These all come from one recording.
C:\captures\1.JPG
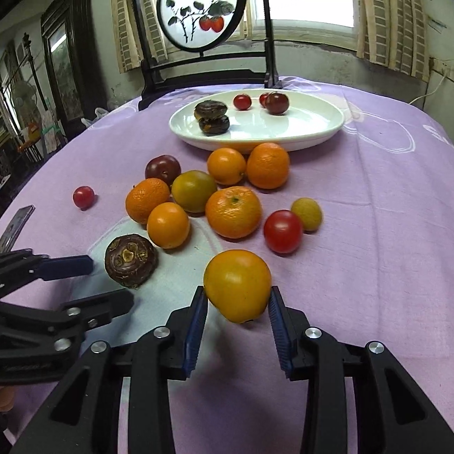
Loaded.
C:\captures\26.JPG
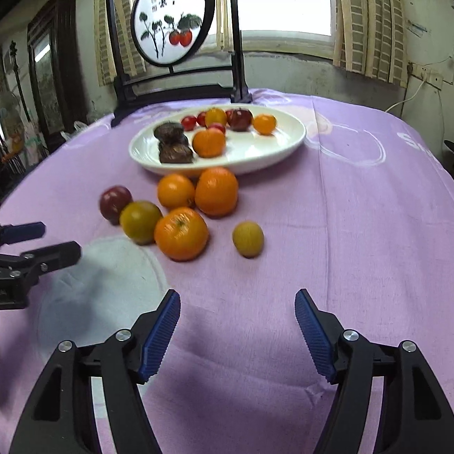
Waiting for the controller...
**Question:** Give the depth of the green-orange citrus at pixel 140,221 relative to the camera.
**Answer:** 7 inches

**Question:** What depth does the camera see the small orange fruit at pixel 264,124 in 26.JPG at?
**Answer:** 11 inches

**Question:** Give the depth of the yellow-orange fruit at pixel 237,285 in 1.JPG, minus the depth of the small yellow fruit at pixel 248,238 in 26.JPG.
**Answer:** -2 inches

